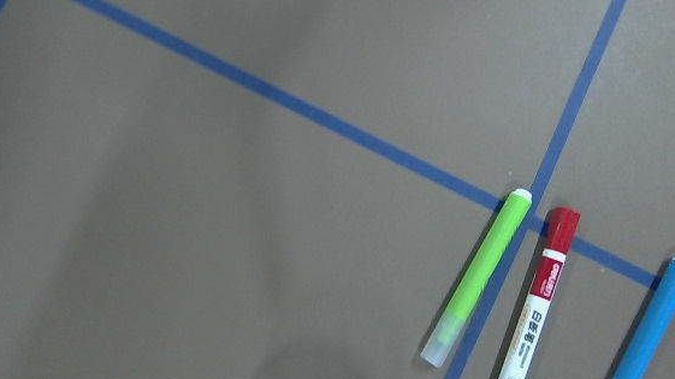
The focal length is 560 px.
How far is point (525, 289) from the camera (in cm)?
39.0
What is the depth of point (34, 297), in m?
0.381
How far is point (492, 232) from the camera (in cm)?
38.3
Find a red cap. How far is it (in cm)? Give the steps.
Pixel: (564, 221)
Edges: (556, 249), (568, 208)
Span in the image = √((568 − 556)² + (249 − 208)²) = 43 px
Physical span ≈ 3.0 cm
Distance = focal length × physical span ÷ span in the image = 560 × 3.0 ÷ 43 = 39.1 cm
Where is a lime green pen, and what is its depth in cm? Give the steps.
Pixel: (513, 212)
Edges: (429, 362), (525, 189)
Span in the image = √((525 − 429)² + (362 − 189)²) = 198 px
Physical span ≈ 13.5 cm
Distance = focal length × physical span ÷ span in the image = 560 × 13.5 ÷ 198 = 38.2 cm
